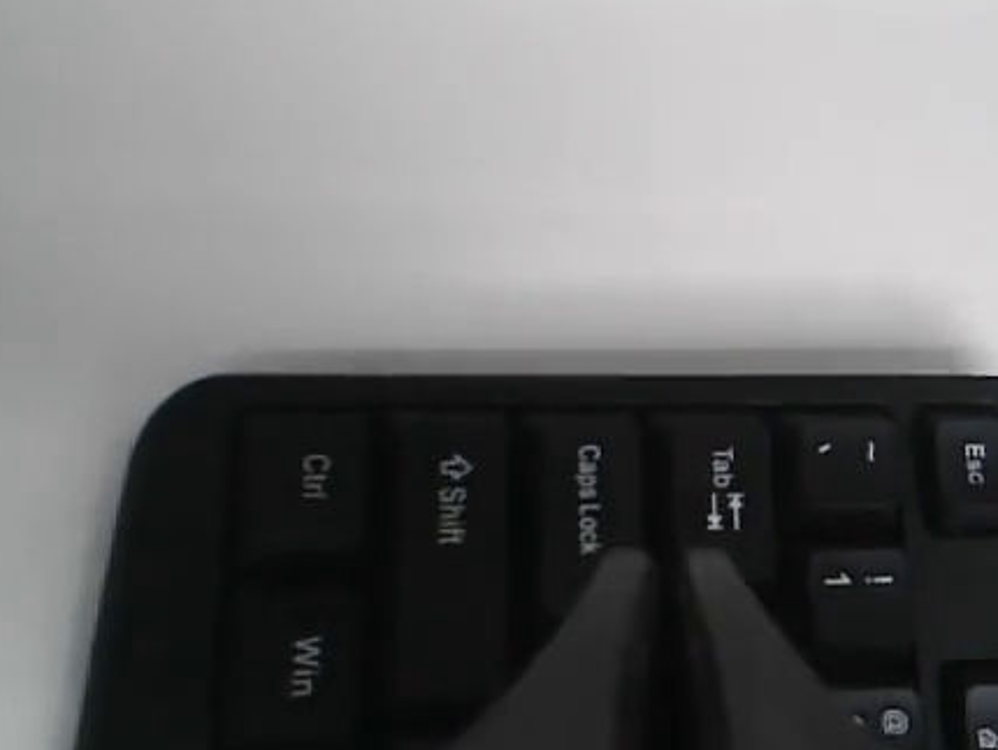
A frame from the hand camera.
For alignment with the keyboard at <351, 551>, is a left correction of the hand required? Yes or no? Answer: Yes.
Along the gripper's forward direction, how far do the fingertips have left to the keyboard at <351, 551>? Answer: That'd be 3.5 cm.
